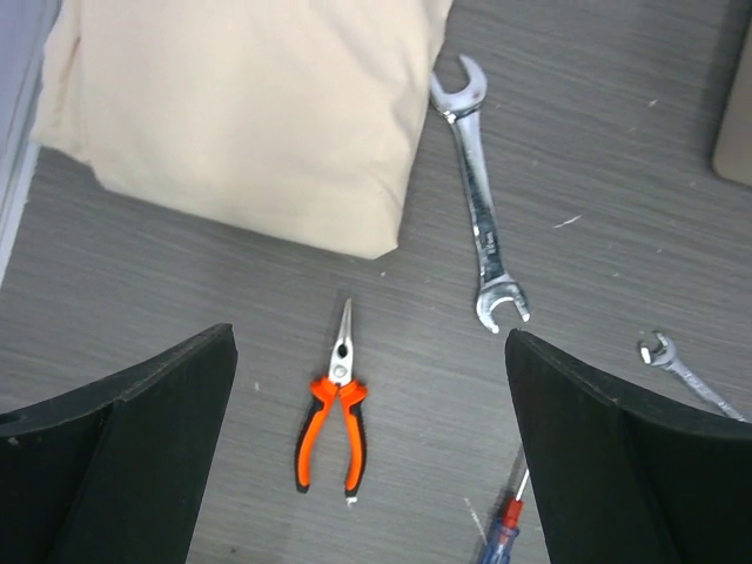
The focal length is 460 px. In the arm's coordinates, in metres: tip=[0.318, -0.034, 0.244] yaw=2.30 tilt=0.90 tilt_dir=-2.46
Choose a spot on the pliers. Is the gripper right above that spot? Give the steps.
Pliers: pixel (337, 382)
Where the gripper would land: (355, 308)
Offset right in the picture ≈ -0.014 m
Offset up in the picture ≈ -0.057 m
Picture right, in the arm's axes = (cos(yaw), sin(yaw)) = (cos(2.30), sin(2.30)) = (-0.666, 0.746)
Picture up, in the arm's axes = (-sin(yaw), cos(yaw)) = (-0.746, -0.666)
Move = offset right × picture right + offset up × picture up = -0.014 × (-0.666, 0.746) + (-0.057) × (-0.746, -0.666) = (0.052, 0.028) m
Target = tip + move = (0.318, -0.034) + (0.052, 0.028) = (0.370, -0.006) m
Distance to move = √(0.052² + 0.028²) = 0.059 m
Lined up (within 0.02 m)? 0.059 ≥ 0.02, so no
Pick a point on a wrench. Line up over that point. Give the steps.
Wrench: pixel (461, 106)
Where the gripper would land: (355, 308)
Offset right in the picture ≈ 0.083 m
Offset up in the picture ≈ 0.163 m
Picture right, in the arm's axes = (cos(yaw), sin(yaw)) = (cos(2.30), sin(2.30)) = (-0.666, 0.746)
Picture up, in the arm's axes = (-sin(yaw), cos(yaw)) = (-0.746, -0.666)
Move = offset right × picture right + offset up × picture up = 0.083 × (-0.666, 0.746) + 0.163 × (-0.746, -0.666) = (-0.177, -0.047) m
Target = tip + move = (0.318, -0.034) + (-0.177, -0.047) = (0.141, -0.081) m
Distance to move = √((-0.177)² + (-0.047)²) = 0.183 m
Lined up already (within 0.02 m)? 0.183 ≥ 0.02, so no
